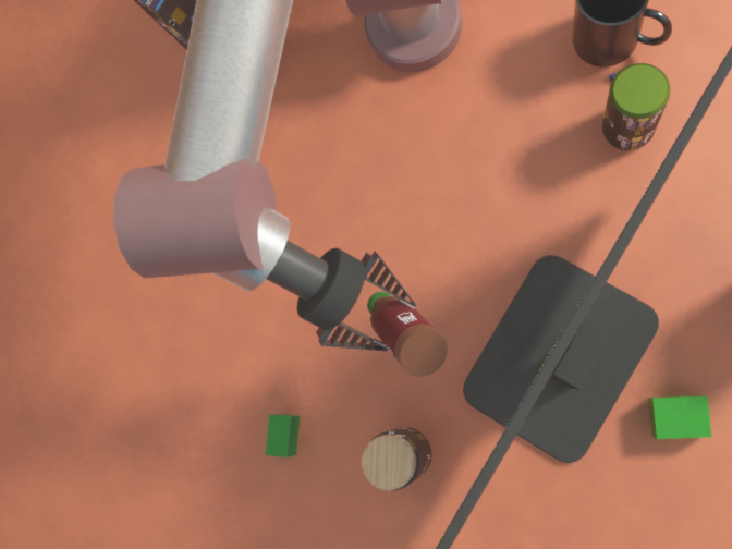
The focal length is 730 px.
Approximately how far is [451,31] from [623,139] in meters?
0.271

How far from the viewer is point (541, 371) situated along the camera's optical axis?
0.529 m

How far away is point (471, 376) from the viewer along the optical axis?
35.95 inches

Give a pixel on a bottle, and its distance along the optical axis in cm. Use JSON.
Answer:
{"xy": [406, 334], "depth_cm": 67.4}

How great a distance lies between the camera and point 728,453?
2.745 feet

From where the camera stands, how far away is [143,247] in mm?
621

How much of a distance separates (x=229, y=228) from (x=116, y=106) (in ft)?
2.023

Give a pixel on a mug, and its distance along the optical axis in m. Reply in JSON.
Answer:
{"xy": [613, 37], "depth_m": 0.861}

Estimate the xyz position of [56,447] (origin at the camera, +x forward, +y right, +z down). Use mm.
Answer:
(1050, -440, 246)

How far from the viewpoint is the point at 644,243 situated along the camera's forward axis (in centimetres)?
89.5

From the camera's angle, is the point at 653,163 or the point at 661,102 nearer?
the point at 661,102

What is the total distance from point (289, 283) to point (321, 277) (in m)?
0.031

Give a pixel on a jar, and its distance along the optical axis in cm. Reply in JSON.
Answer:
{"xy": [395, 459], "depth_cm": 81.5}

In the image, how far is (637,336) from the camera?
2.859 feet

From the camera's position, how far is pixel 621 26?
836mm

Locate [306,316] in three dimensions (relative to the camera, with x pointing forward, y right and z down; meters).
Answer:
(0.688, -0.056, 0.040)

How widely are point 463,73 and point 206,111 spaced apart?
48.6 centimetres

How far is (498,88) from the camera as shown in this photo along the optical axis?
0.971 meters

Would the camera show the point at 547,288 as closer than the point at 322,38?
Yes
